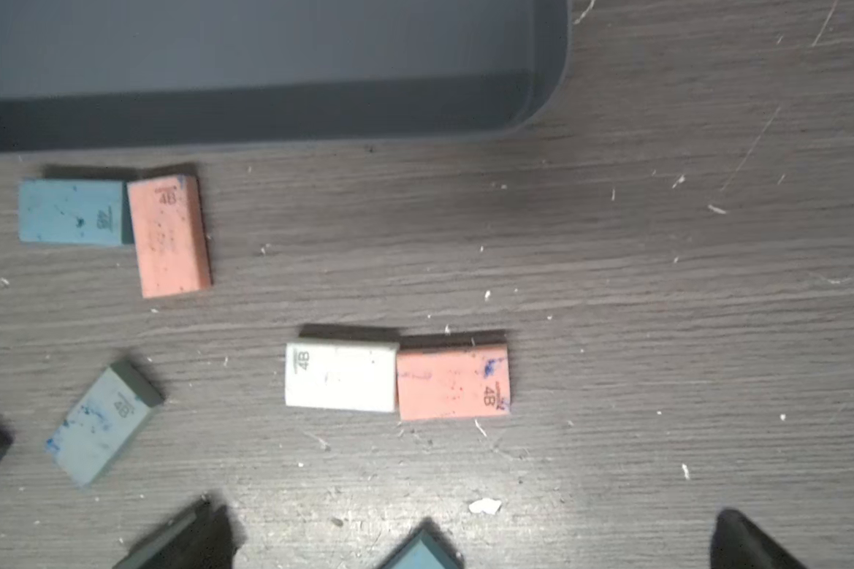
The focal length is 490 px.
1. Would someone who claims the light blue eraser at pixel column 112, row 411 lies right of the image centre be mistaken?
yes
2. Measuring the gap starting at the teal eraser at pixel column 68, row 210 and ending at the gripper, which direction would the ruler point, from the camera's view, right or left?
right
